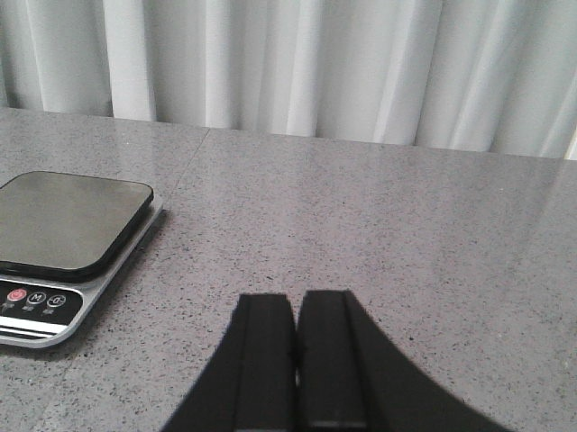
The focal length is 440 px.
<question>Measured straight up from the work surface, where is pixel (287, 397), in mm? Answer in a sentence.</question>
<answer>Pixel (287, 397) is 184 mm above the work surface.</answer>
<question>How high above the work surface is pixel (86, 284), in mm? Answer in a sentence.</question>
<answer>Relative to the work surface, the height of pixel (86, 284) is 22 mm.</answer>
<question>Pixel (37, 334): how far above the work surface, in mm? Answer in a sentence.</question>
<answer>Pixel (37, 334) is 20 mm above the work surface.</answer>
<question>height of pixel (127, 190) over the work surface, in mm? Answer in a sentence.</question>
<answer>Measured up from the work surface, pixel (127, 190) is at 37 mm.</answer>
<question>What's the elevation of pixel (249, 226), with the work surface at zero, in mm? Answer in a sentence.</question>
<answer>Pixel (249, 226) is 0 mm above the work surface.</answer>
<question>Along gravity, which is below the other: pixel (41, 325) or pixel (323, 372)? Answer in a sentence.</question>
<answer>Of pixel (41, 325) and pixel (323, 372), pixel (41, 325) is lower.</answer>
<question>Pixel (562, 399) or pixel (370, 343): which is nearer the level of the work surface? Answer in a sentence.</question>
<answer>Of pixel (562, 399) and pixel (370, 343), pixel (562, 399) is lower.</answer>
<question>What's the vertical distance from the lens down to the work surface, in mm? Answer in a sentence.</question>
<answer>The camera is 247 mm above the work surface.</answer>
